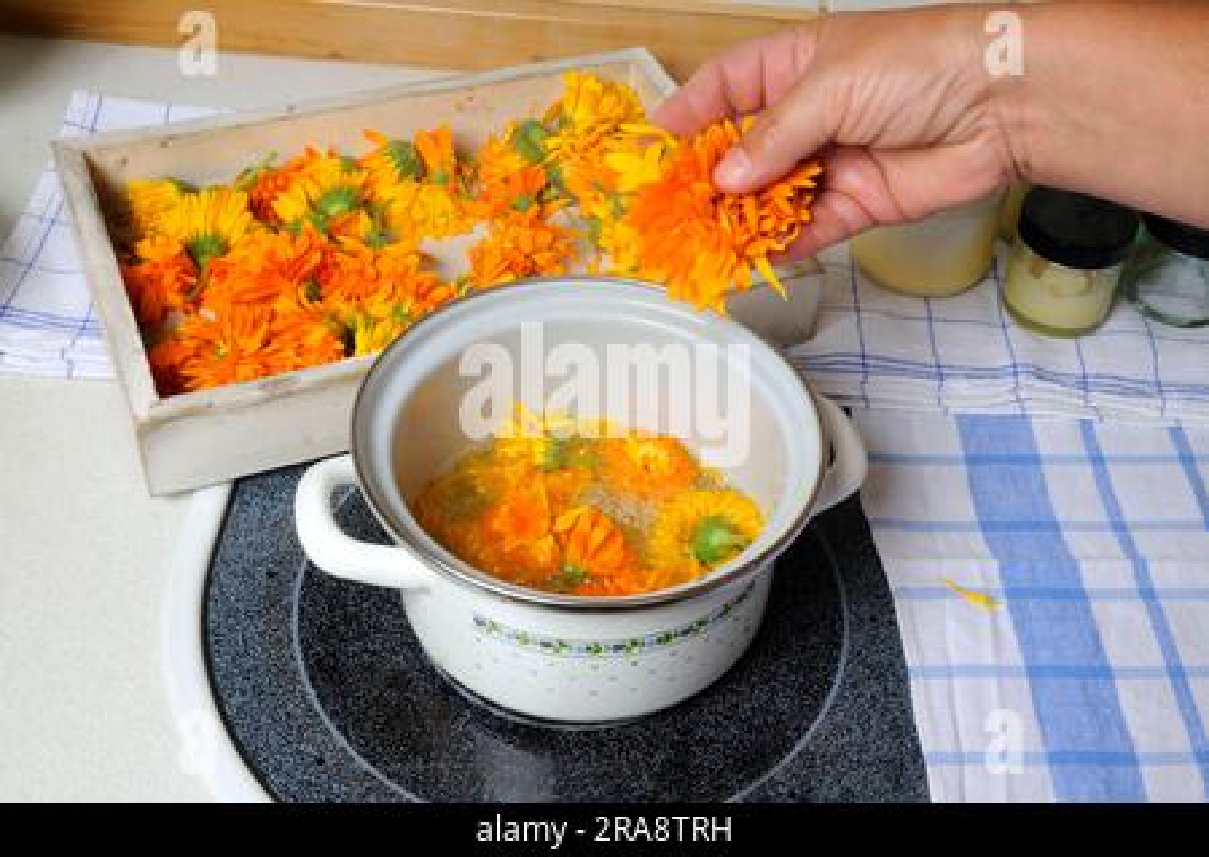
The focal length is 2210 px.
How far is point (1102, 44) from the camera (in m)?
0.972
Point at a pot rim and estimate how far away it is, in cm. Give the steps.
Location: (549, 597)
Opposite edges: (355, 458), (807, 522)
Apparent size = √((807 − 355)² + (522 − 458)²) = 457 px
True size ≈ 18.2 cm
Distance from the camera = focal length × true size ÷ apparent size = 2210 × 18.2 ÷ 457 = 88.0 cm
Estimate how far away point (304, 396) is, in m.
1.042
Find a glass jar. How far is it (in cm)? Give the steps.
Location: (933, 251)
Opposite edges: (863, 269), (995, 232)
Apparent size = √((995 − 863)² + (269 − 232)²) = 137 px
True size ≈ 7.4 cm
Distance from the camera = focal length × true size ÷ apparent size = 2210 × 7.4 ÷ 137 = 119.4 cm
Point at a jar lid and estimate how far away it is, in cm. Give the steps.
Location: (1076, 229)
Opposite edges: (1022, 216), (1132, 240)
Apparent size = √((1132 − 1022)² + (240 − 216)²) = 113 px
True size ≈ 5.9 cm
Distance from the camera = focal length × true size ÷ apparent size = 2210 × 5.9 ÷ 113 = 115.4 cm
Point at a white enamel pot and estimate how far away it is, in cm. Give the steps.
Location: (544, 621)
Opposite edges: (296, 509), (861, 482)
Apparent size = √((861 − 296)² + (509 − 482)²) = 566 px
True size ≈ 24.1 cm
Distance from the camera = focal length × true size ÷ apparent size = 2210 × 24.1 ÷ 566 = 94.1 cm
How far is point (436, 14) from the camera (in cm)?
130.3
